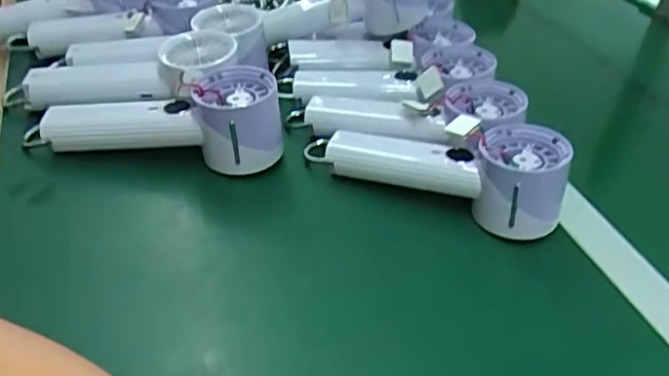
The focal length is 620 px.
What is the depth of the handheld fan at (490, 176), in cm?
46.1
